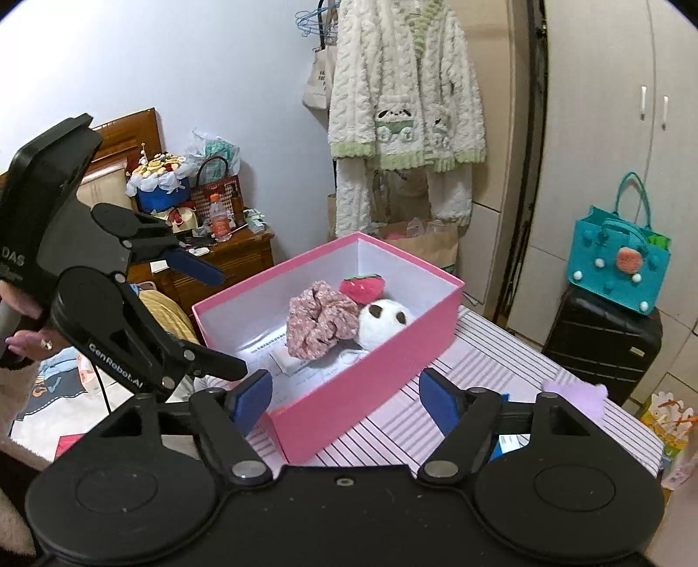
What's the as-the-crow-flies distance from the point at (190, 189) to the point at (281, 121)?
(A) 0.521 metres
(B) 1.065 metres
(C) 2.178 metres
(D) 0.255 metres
A

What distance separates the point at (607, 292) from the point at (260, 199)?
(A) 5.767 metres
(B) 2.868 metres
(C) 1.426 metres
C

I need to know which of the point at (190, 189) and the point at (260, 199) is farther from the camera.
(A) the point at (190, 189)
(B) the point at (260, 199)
B

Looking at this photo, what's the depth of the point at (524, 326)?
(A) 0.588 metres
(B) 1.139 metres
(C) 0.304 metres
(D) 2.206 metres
B

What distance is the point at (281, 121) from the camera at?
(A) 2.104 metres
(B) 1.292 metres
B

